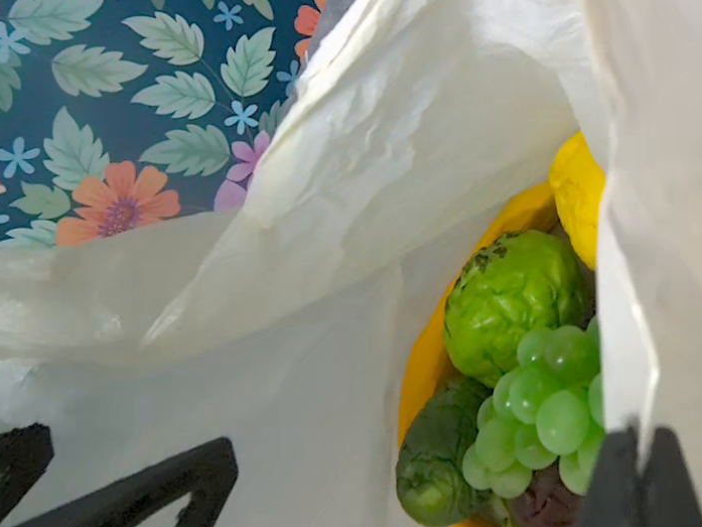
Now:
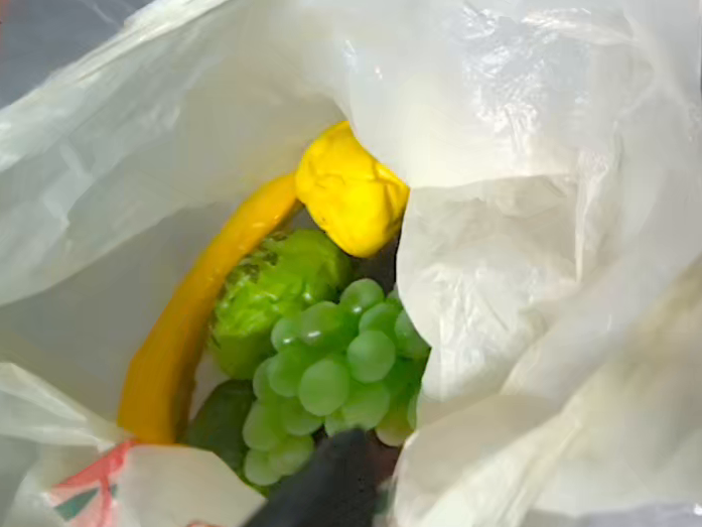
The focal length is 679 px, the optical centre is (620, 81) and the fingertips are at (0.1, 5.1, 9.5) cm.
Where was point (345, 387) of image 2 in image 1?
[583, 430]
